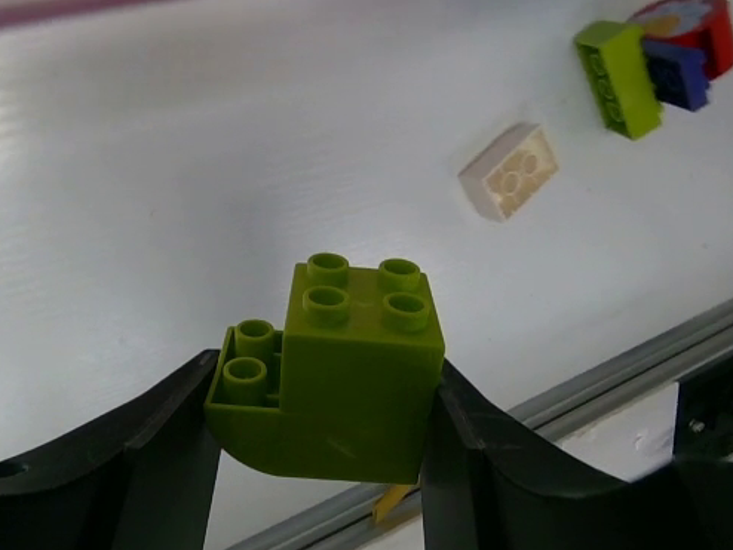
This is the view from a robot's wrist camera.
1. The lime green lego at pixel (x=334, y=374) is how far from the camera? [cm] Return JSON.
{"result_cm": 11.5}
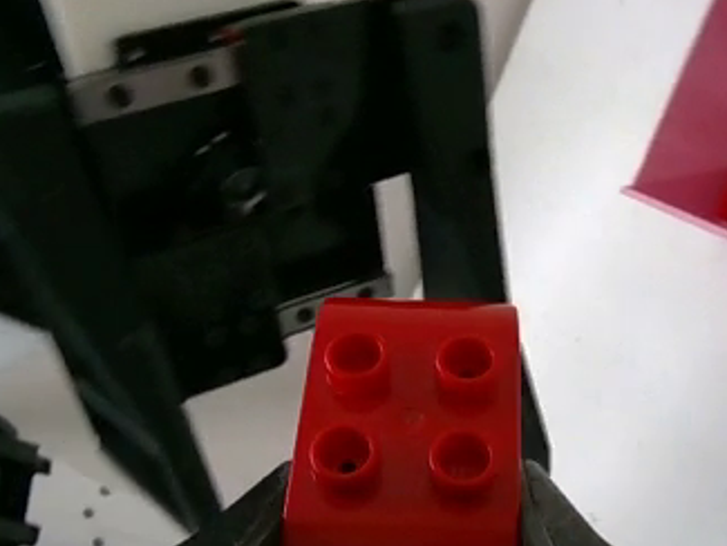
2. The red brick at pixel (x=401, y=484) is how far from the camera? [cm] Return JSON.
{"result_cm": 11.6}
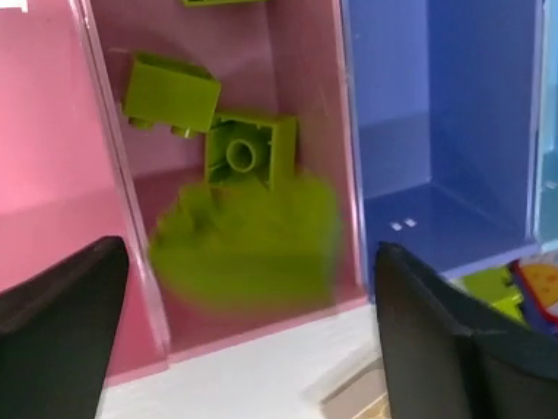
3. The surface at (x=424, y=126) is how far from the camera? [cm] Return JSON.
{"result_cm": 27.5}
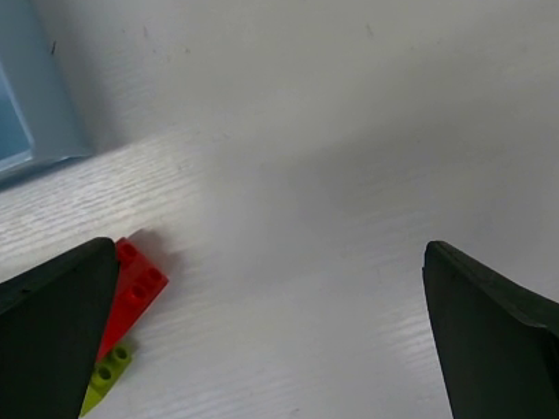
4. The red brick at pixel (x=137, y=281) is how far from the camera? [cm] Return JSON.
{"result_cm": 24.7}
